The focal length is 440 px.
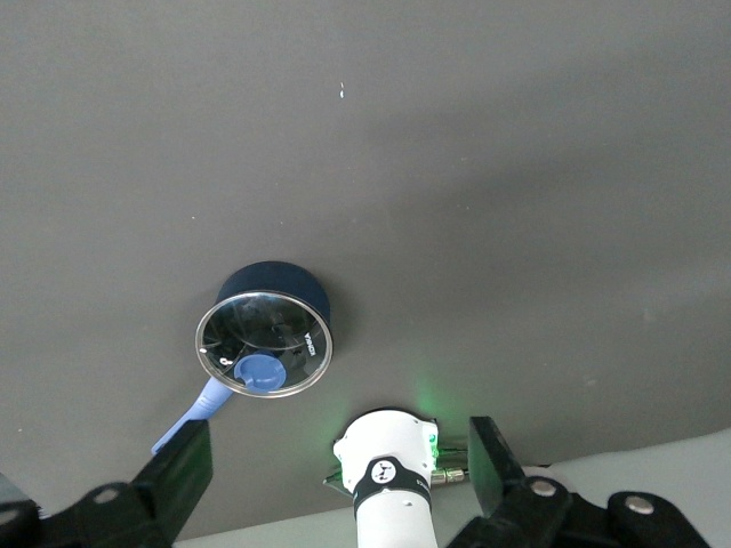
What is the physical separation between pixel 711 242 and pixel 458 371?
1.331 ft

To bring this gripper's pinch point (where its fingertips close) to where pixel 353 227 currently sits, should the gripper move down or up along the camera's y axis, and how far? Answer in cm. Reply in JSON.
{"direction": "up", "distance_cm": 12.8}

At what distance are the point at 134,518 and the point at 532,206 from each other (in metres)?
0.57

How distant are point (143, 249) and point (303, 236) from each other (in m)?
0.21

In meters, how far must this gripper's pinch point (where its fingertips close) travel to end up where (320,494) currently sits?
0.79

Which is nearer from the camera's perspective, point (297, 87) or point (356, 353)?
point (297, 87)

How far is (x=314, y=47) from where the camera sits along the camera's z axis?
465mm

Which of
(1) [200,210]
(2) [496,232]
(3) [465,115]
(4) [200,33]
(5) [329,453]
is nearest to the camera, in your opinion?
(4) [200,33]

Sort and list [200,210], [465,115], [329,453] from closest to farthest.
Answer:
1. [465,115]
2. [200,210]
3. [329,453]

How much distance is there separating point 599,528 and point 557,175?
20.77 inches

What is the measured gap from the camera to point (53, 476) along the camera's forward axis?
78.3 cm

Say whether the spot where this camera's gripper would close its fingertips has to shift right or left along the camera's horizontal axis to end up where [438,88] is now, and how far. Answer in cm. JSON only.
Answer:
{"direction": "right", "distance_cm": 8.7}

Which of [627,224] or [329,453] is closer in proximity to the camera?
[627,224]

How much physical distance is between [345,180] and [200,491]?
1.451 ft

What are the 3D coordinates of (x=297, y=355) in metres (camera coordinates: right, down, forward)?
(-0.090, 0.096, 0.556)

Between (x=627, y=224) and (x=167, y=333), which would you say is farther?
(x=167, y=333)

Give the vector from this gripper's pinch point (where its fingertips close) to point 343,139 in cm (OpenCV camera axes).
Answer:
(-2.0, -22.5, 35.3)

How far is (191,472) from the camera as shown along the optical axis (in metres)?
0.14

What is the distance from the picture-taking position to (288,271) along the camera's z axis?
58.4 centimetres

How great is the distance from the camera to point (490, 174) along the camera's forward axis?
1.801 feet

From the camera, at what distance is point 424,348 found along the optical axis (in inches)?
27.01

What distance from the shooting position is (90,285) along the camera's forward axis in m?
0.59

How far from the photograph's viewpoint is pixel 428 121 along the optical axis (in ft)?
1.68

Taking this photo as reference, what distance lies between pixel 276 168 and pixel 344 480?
1.636ft

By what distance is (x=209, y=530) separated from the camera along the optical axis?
897 mm

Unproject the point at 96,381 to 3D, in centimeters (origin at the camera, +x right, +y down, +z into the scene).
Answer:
(-42.2, 16.0, 67.9)

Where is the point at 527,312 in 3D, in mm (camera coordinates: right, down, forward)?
(237, 50, 663)
